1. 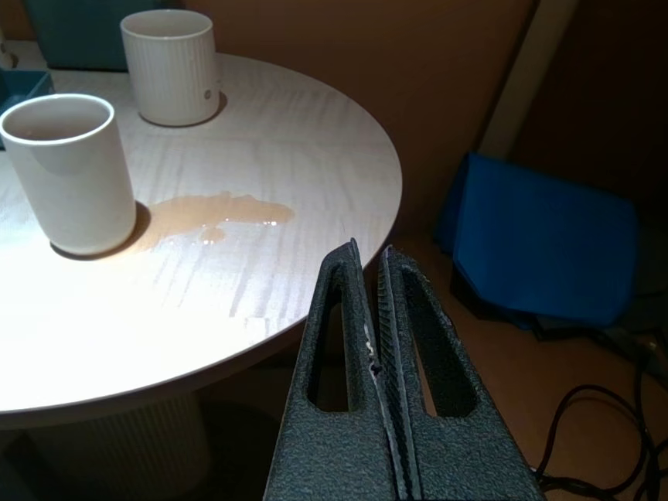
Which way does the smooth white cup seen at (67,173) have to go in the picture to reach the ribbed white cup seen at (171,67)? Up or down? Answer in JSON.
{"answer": "up"}
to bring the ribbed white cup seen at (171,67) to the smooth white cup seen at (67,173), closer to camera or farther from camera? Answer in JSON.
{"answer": "closer"}
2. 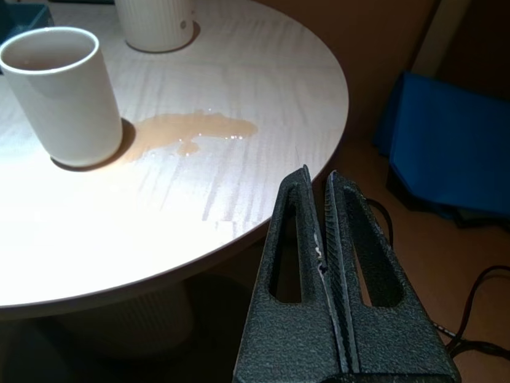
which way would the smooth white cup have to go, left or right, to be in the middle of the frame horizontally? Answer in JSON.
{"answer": "right"}
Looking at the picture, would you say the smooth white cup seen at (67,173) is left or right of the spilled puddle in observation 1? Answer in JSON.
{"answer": "left"}
